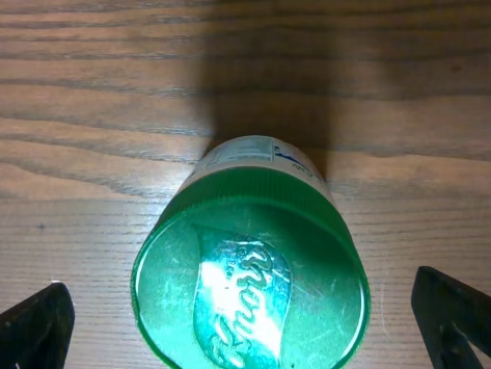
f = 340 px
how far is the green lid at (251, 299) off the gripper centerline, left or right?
right 0.5 centimeters
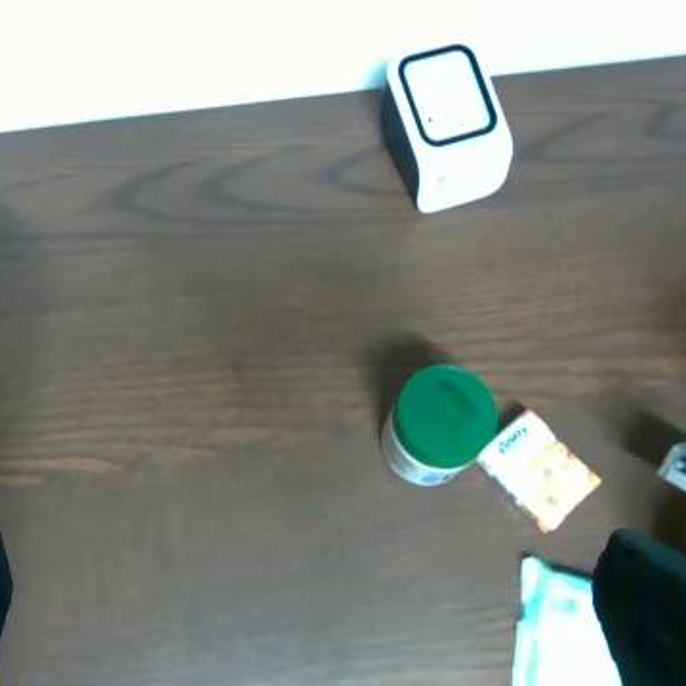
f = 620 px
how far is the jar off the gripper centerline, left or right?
right 9.2 centimeters
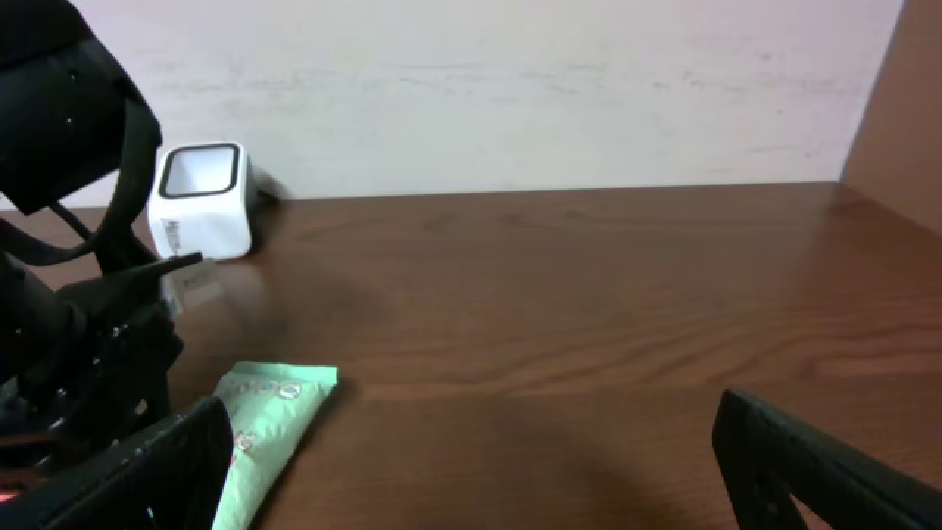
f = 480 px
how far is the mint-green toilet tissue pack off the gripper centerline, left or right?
left 11.6 centimeters
